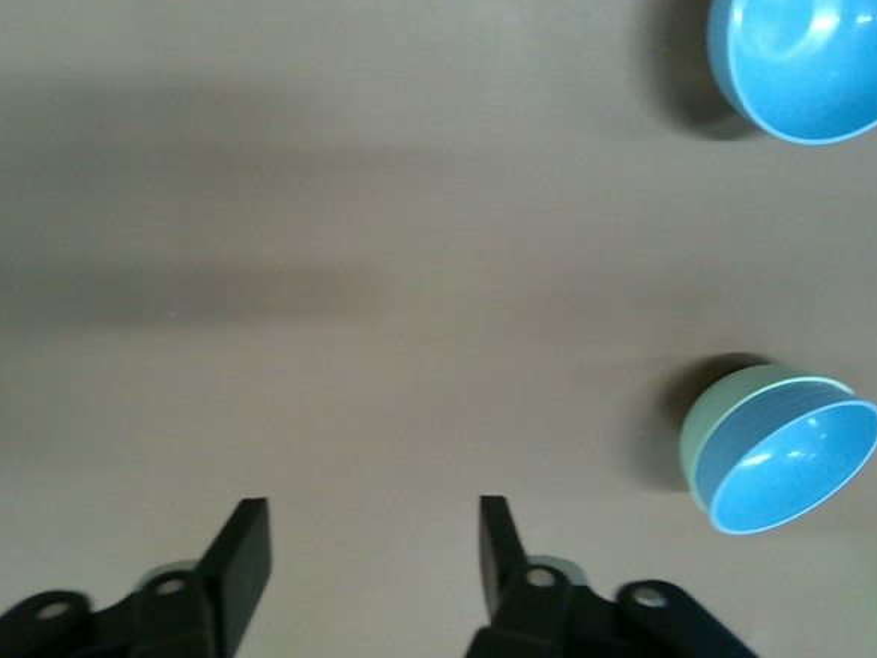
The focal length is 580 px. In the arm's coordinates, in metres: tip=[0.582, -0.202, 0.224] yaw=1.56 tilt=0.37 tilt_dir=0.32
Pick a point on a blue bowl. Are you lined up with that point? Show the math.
Blue bowl: pixel (799, 8)
Where the gripper would land: (347, 250)
Offset right in the image: about 0.268 m
Offset up in the image: about 0.134 m
Image right, in the arm's axes = (cos(yaw), sin(yaw)) = (cos(1.56), sin(1.56)) = (0.011, 1.000)
Image up, in the arm's axes = (-sin(yaw), cos(yaw)) = (-1.000, 0.011)
Move = offset right * image right + offset up * image up = 0.268 * (0.011, 1.000) + 0.134 * (-1.000, 0.011) = (-0.131, 0.269) m
Goal = tip + move = (0.582, -0.202) + (-0.131, 0.269) = (0.451, 0.067) m
Distance to move = sqrt((-0.131)^2 + 0.269^2) = 0.299 m
Lined up (within 0.02 m)? 0.299 >= 0.02, so no
